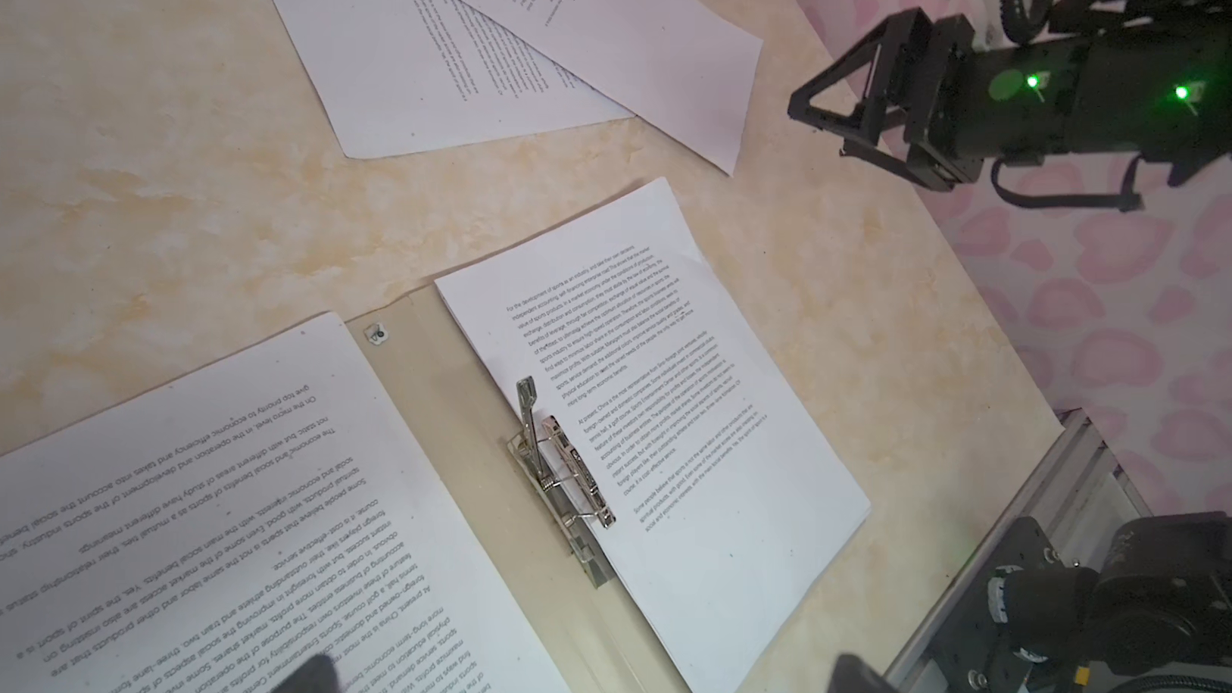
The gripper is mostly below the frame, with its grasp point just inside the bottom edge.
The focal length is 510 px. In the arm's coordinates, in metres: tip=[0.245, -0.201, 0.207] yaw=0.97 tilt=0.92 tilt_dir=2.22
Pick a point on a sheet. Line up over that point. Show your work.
Sheet: pixel (600, 310)
Spot straight below the gripper: (430, 643)
Error right in the picture ≈ 0.096 m
Error up in the picture ≈ 0.203 m
Picture right, in the arm's axes = (cos(yaw), sin(yaw)) = (cos(0.97), sin(0.97)) = (0.565, 0.825)
Picture up, in the arm's axes = (-sin(yaw), cos(yaw)) = (-0.825, 0.565)
Move = error right × picture right + error up × picture up = 0.096 × (0.565, 0.825) + 0.203 × (-0.825, 0.565) = (-0.113, 0.194) m
Goal = tip + move = (0.245, -0.201) + (-0.113, 0.194) = (0.132, -0.007) m
Distance to move = √((-0.113)² + 0.194²) = 0.225 m
Lined up already (within 0.02 m)? 0.225 ≥ 0.02, so no
